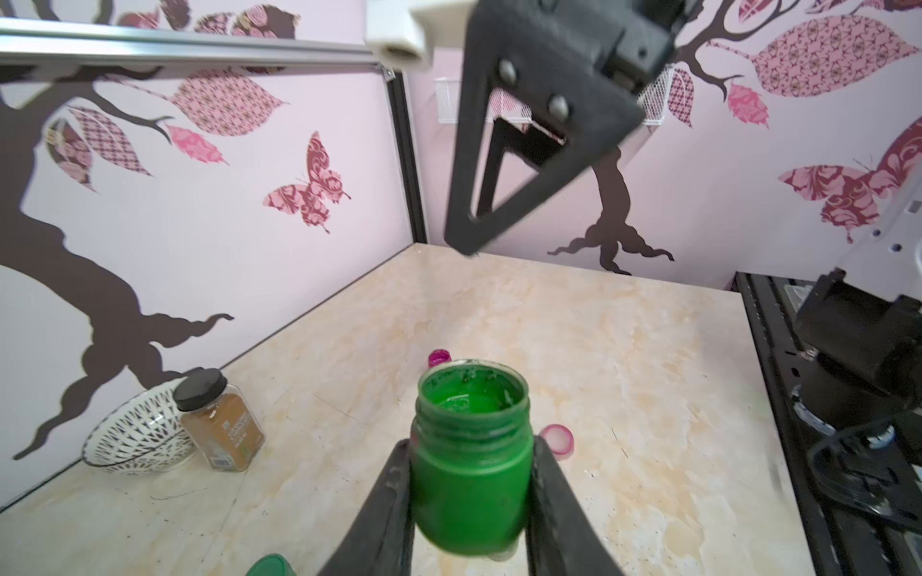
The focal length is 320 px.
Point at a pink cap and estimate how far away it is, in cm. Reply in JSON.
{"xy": [558, 437], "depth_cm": 35.3}
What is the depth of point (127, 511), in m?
0.331
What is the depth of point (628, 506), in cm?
29.5
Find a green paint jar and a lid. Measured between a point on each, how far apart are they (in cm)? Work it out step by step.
Green paint jar: pixel (472, 438), depth ≈ 7.3 cm
Lid: pixel (203, 387), depth ≈ 32.5 cm
Difference across the image ≈ 27.5 cm
Depth difference = 32.5 - 7.3 = 25.2 cm
Straight-line distance = √(difference across the image² + depth difference²) = √(27.5² + 25.2²) = 37.3 cm
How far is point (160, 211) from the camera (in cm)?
45.9
